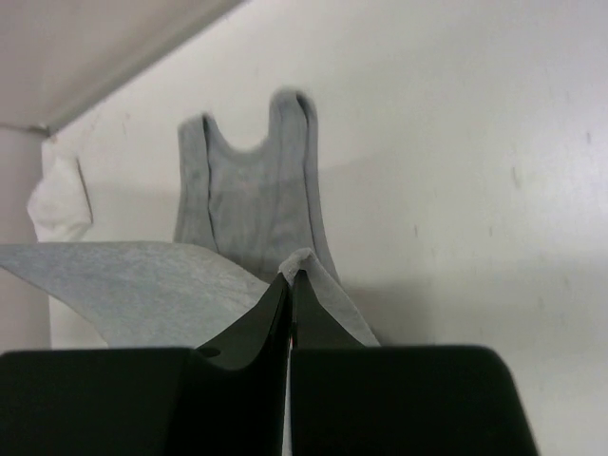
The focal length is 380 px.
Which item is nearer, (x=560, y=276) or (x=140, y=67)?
(x=560, y=276)

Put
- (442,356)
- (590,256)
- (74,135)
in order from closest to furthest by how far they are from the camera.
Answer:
(442,356) → (590,256) → (74,135)

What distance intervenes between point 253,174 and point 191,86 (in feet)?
0.51

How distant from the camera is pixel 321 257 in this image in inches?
13.25

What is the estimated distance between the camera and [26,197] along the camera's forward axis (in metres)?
0.73

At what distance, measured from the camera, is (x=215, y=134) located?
0.42 metres

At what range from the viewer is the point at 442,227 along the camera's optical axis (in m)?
0.28

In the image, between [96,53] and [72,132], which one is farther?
[72,132]

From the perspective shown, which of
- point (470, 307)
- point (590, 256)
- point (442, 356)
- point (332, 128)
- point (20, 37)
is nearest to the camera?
point (442, 356)

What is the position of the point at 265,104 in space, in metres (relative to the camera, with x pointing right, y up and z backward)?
(-0.041, 0.128, -0.379)

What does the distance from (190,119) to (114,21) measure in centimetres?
15.6

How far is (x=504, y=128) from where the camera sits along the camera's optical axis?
25.3 centimetres

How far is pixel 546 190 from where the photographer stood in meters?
0.24

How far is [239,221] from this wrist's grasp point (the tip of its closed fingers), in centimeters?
25.7

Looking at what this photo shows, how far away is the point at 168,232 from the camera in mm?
468

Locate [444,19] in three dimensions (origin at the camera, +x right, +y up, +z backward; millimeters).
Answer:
(104, 160, -278)

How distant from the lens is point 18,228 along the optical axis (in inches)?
28.23

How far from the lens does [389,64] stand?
303mm

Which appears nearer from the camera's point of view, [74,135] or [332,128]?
[332,128]

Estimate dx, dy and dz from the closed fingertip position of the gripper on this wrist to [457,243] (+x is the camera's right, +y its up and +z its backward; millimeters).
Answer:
(115, 10, -121)

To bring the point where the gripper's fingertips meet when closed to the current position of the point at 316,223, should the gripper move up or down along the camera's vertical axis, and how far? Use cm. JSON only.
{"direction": "up", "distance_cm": 2.6}

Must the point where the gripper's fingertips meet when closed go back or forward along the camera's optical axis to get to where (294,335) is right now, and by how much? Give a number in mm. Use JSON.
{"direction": "back", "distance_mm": 63}

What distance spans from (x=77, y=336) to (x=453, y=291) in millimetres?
605

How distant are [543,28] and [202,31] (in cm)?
35.7

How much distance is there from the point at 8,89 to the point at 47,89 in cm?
5.6

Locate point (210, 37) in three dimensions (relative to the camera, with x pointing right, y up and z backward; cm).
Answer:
(-11.1, 22.5, -43.0)
